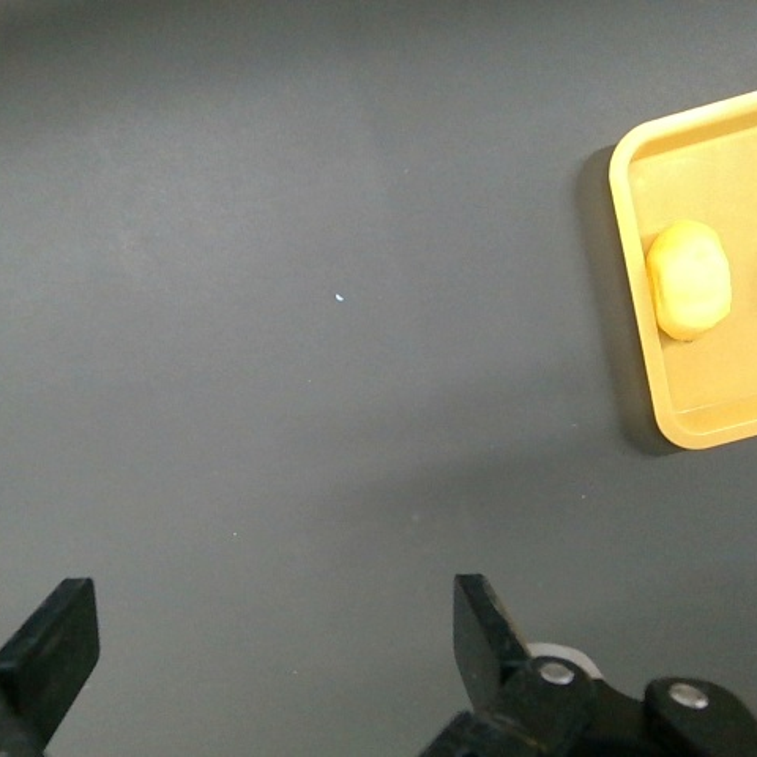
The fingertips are 36cm off the tabletop.
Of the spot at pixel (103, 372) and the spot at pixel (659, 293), the spot at pixel (103, 372) is lower.
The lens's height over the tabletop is 51cm.
